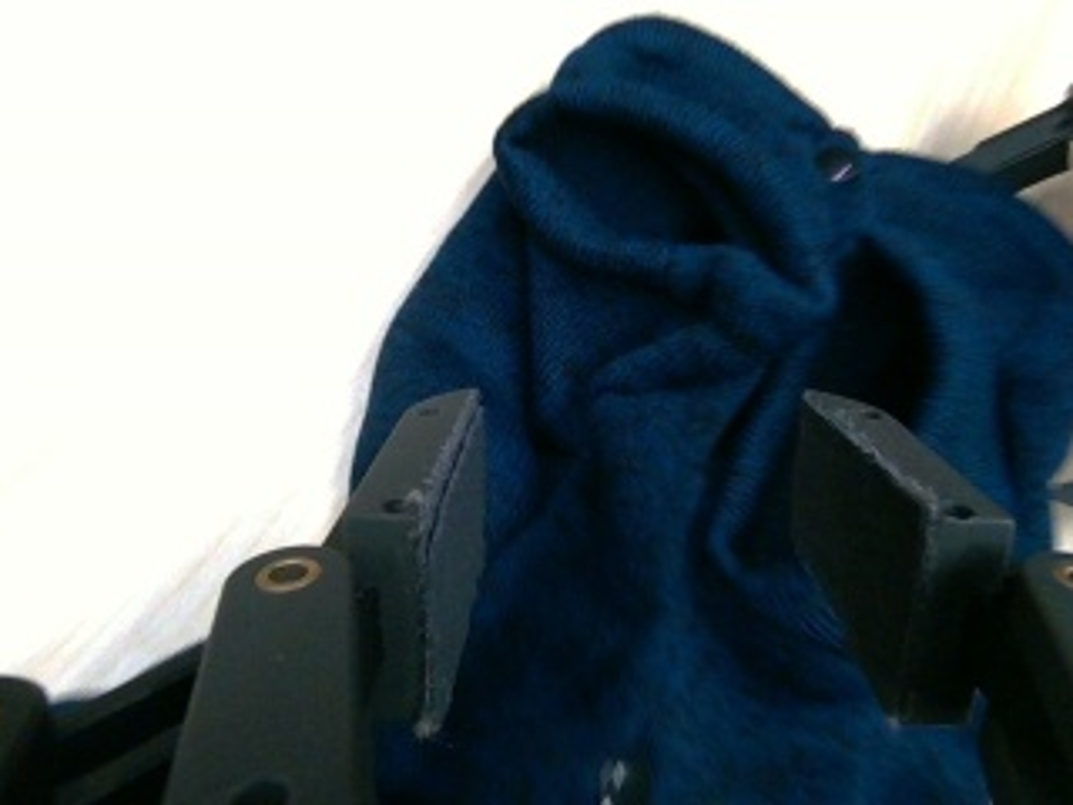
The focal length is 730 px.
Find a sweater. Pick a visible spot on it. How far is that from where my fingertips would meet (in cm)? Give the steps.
Where the fingertips would meet: at (638, 451), depth ≈ 11.4 cm
Sweater: at (705, 286), depth ≈ 17.7 cm
Ahead = object depth - fingertip depth = 17.7 - 11.4 = 6.3 cm
Right of the fingertips ≈ 2.2 cm
Down from the fingertips ≈ -3.6 cm
Straight-line distance = √(ahead² + right² + down²) = √(6.3² + 2.2² + (-3.6)²) = 7.6 cm
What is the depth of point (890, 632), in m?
0.078
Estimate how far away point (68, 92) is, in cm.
20.0
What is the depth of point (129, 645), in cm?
15.8
